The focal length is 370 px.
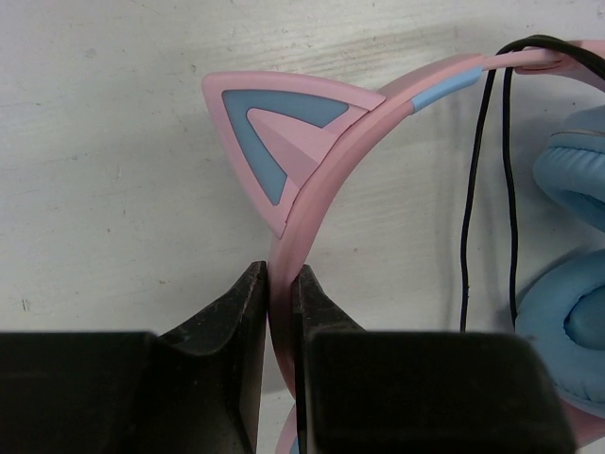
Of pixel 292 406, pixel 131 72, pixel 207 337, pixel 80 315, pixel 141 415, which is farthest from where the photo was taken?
pixel 292 406

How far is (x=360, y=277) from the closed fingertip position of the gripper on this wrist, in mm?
57

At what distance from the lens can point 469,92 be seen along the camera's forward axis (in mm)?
169

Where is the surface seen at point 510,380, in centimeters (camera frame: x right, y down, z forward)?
(1.9, 1.3, 3.2)

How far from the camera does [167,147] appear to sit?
0.539 ft

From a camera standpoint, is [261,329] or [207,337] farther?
[261,329]

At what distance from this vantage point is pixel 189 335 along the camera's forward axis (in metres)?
0.077

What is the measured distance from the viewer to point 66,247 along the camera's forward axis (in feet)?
0.567

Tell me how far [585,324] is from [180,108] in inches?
8.15

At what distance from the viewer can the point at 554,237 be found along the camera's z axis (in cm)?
19.4

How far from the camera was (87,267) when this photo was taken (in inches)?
6.95

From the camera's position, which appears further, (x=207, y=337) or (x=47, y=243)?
(x=47, y=243)

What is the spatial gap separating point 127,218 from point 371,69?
0.130 meters

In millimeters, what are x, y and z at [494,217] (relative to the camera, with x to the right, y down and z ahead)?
(102, -7, 188)

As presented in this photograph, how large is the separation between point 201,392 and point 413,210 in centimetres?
15.2

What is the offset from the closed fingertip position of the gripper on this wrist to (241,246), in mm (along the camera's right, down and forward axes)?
(-21, -9, 31)

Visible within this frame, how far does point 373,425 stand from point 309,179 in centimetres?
9.1

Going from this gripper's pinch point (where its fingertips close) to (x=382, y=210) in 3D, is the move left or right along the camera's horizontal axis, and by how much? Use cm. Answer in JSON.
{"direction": "right", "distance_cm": 4.8}

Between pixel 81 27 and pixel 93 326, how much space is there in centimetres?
13.6

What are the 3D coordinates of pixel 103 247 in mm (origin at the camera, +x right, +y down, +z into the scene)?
(-91, 8, 174)

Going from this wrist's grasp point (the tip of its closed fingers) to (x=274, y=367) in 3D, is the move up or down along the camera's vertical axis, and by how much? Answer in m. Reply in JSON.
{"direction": "down", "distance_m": 0.058}

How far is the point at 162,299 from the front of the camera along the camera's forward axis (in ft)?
0.605

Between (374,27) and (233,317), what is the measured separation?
5.36 inches

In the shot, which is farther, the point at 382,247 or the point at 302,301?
the point at 382,247

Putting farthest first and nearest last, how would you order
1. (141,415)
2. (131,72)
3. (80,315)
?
1. (80,315)
2. (131,72)
3. (141,415)

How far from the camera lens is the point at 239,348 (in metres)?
0.075

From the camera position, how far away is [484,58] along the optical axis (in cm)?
11.0
